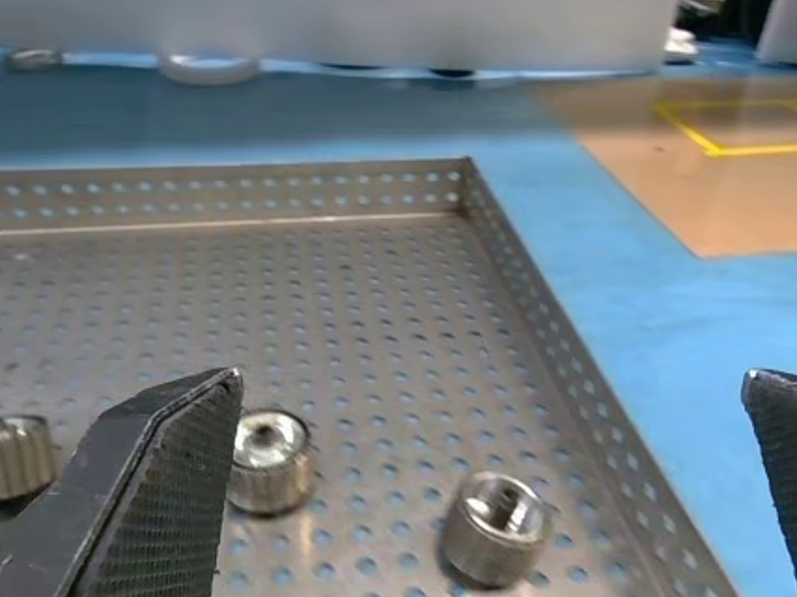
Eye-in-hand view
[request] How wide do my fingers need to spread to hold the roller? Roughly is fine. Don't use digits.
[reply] three centimetres
